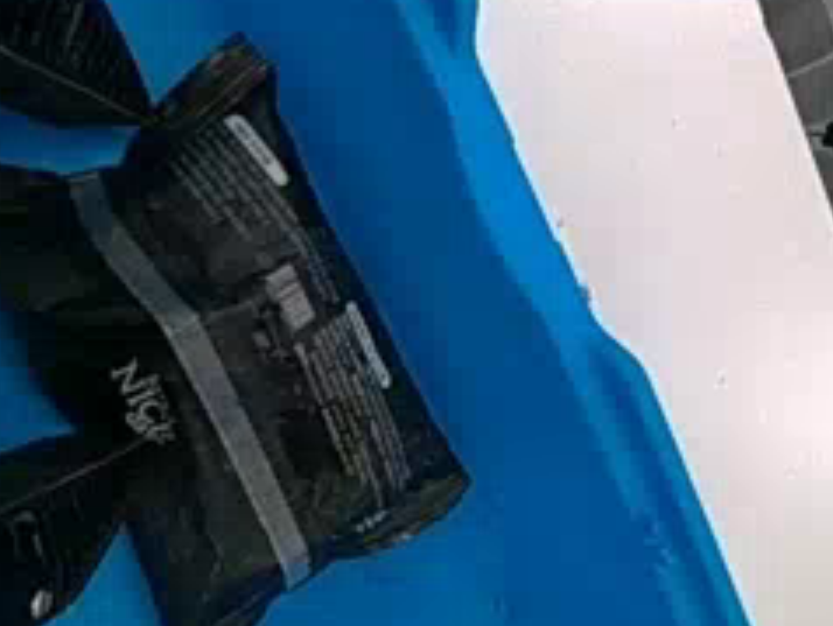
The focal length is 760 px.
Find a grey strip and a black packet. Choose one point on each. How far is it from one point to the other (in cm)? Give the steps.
Grey strip: pixel (176, 319), depth: about 17.9 cm
Black packet: pixel (166, 264), depth: about 17.9 cm
Gap across the image: about 1.3 cm
Depth gap = 17.9 - 17.9 = 0.0 cm
Total distance = sqrt(gap across the image^2 + depth gap^2) = sqrt(1.3^2 + 0.0^2) = 1.3 cm
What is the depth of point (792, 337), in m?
0.314
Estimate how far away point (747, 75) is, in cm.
30.2
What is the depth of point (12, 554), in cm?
12.3
